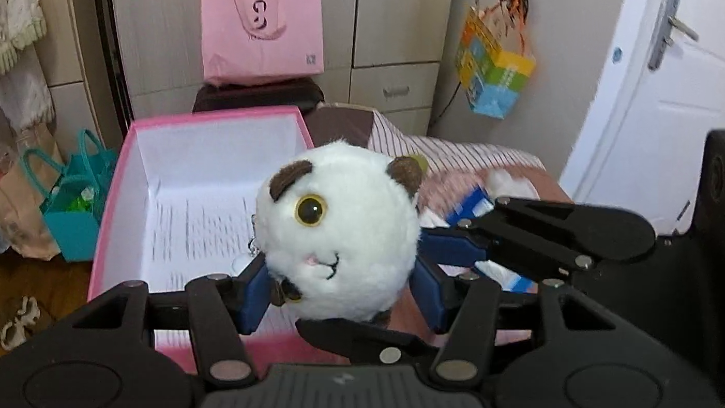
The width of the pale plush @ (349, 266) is two inches.
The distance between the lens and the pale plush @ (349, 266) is five inches.
